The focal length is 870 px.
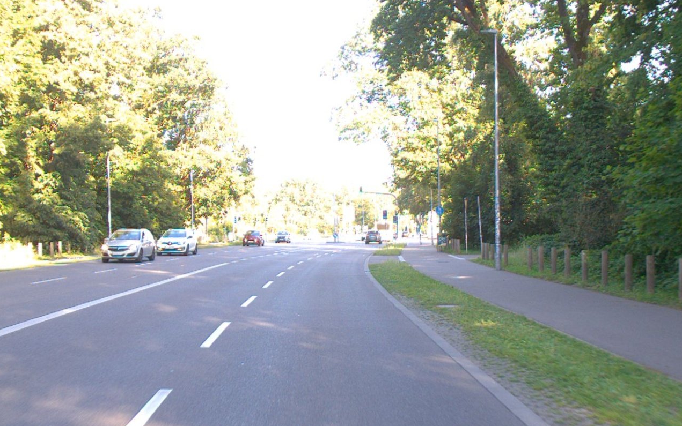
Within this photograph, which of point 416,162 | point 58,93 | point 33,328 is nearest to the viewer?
point 33,328

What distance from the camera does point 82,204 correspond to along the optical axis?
5417 cm

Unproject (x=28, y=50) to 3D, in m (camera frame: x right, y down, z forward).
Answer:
(-15.03, -7.46, 41.48)

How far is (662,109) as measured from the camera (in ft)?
63.1

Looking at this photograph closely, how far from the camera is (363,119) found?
70936 mm

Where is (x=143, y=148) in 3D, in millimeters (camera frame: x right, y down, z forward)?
(-15698, -4860, 68353)

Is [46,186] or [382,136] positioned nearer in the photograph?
[46,186]

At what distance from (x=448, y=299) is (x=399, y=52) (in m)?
17.7

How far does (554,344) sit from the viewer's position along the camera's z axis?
11.4 meters

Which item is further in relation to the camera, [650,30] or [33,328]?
[650,30]

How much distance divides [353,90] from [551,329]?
62309mm

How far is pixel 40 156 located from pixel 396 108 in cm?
3592

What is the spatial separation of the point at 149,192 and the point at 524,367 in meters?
68.3

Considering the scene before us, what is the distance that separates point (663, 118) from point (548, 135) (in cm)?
1552

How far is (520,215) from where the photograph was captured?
52259mm

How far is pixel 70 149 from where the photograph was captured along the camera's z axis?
48.3m

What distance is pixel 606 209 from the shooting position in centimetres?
2955

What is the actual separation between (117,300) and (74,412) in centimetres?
1104

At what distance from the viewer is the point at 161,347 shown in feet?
36.0

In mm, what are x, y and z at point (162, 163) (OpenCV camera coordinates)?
(-16025, -4225, 77713)

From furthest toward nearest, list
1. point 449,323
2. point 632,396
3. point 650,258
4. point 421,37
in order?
point 421,37, point 650,258, point 449,323, point 632,396

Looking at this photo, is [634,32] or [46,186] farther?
[46,186]

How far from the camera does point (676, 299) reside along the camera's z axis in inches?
672
